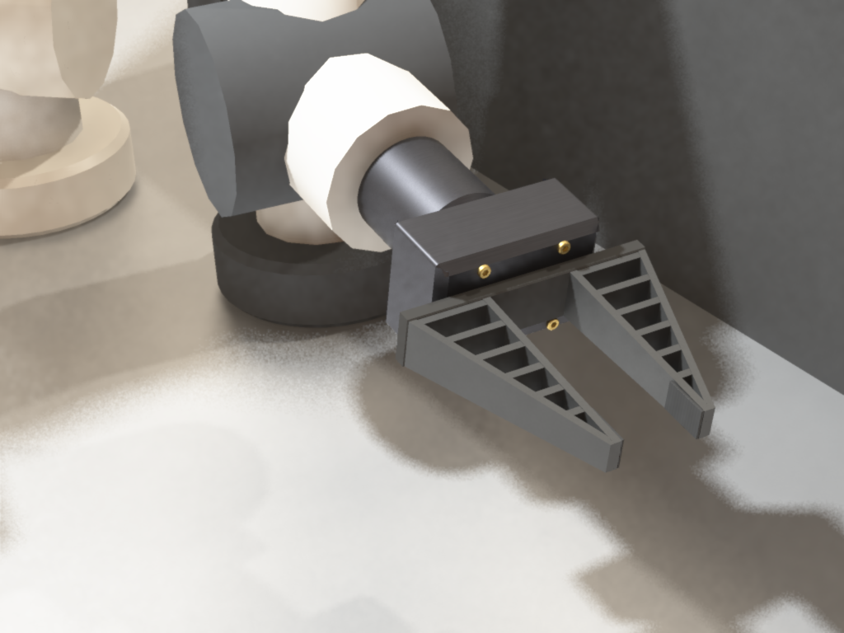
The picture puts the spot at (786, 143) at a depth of 90.9 centimeters.
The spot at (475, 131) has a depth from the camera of 113.3 centimeters.
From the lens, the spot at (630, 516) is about 86.3 centimeters away.
